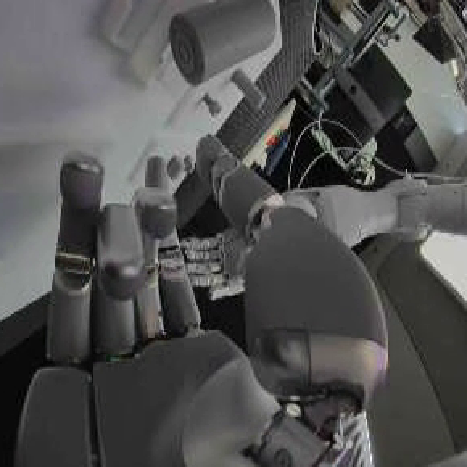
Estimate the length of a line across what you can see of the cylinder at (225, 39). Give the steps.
Physical span: about 3.1 cm
Edges: (208, 4), (238, 63)
Apparent span = sqrt((238 - 208)^2 + (63 - 4)^2) = 66 px
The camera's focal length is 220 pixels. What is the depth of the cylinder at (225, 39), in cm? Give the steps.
Distance from the camera = focal length * physical span / apparent span = 220 * 3.1 / 66 = 10.3 cm
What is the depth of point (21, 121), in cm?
8.6
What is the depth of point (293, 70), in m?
0.444
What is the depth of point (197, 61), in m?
0.104
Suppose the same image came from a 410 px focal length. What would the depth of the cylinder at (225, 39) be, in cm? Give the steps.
Distance from the camera = focal length * physical span / apparent span = 410 * 3.1 / 66 = 19.3 cm
